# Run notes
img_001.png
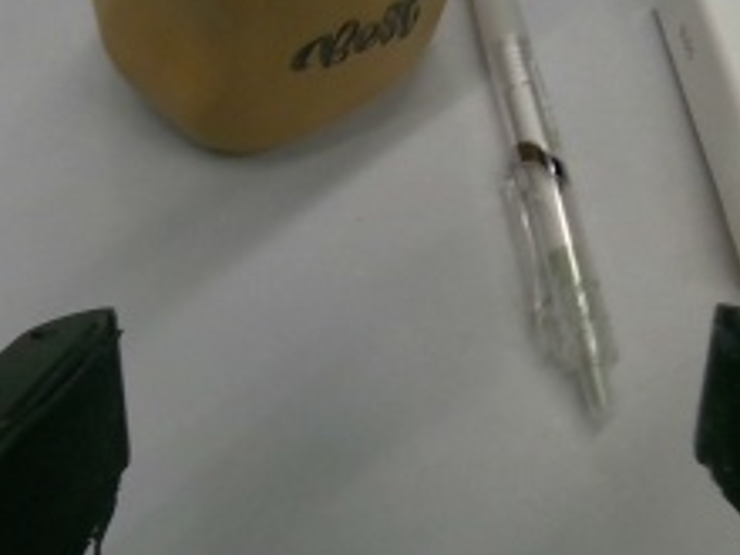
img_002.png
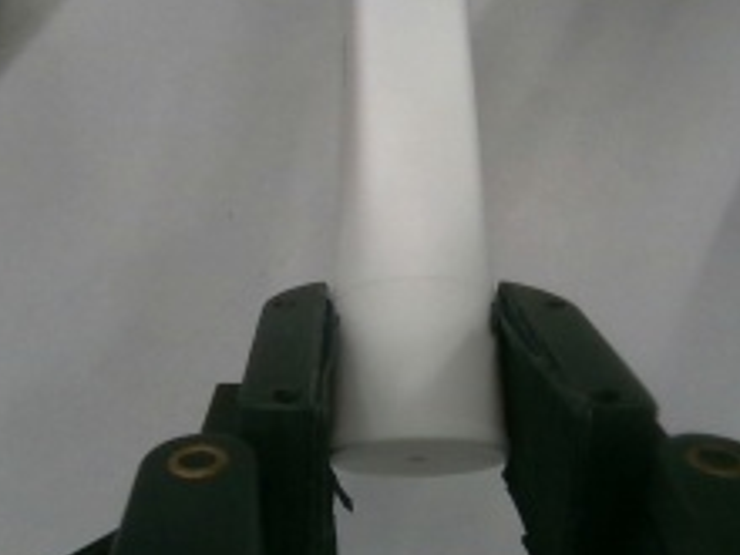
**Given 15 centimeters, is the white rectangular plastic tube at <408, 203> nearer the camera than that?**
Yes

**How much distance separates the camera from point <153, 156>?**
~16.6 centimeters

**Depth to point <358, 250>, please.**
~8.7 centimeters

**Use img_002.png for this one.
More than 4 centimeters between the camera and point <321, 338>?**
Yes

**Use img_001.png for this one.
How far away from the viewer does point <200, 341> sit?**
~15.8 centimeters

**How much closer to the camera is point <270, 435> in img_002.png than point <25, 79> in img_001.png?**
11.2 centimeters

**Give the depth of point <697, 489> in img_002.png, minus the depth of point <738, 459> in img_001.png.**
-2.5 centimeters

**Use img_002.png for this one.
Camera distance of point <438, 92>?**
~9.5 centimeters

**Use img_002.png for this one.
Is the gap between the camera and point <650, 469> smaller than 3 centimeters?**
No

